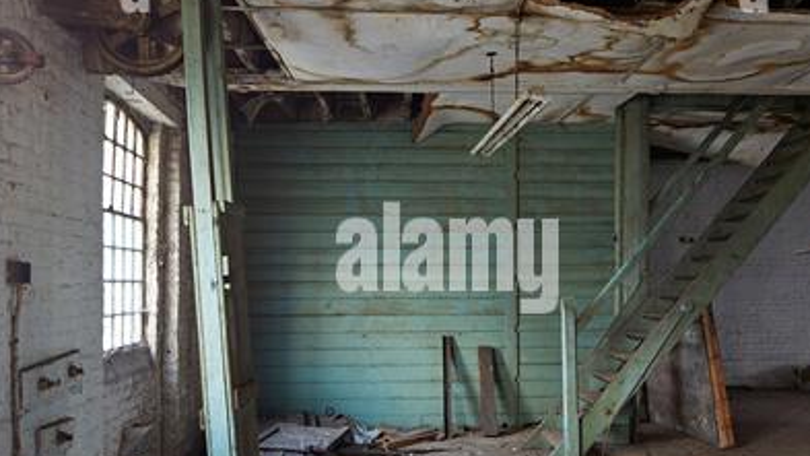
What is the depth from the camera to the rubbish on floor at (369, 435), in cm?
568.8
